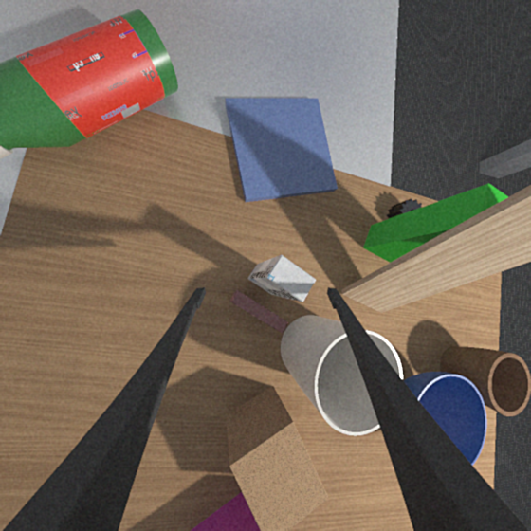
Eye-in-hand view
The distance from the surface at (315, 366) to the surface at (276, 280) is 66 mm.
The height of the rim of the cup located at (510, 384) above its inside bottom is 52 mm.
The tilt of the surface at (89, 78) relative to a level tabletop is 37°.
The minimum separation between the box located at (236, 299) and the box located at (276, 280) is 15 mm.
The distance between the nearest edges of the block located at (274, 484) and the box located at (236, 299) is 57 mm.
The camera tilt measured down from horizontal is 76°.
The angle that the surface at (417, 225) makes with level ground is 90°.
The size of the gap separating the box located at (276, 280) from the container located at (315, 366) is 36 mm.
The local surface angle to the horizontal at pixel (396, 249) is 90°.
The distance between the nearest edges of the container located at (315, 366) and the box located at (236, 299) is 8 mm.
